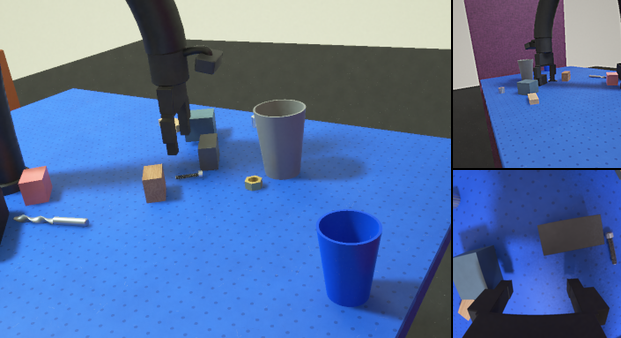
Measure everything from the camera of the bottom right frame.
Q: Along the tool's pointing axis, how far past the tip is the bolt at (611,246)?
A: 0.8 cm along the approach axis.
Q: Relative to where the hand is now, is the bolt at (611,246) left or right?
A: For the bolt at (611,246), it's right.
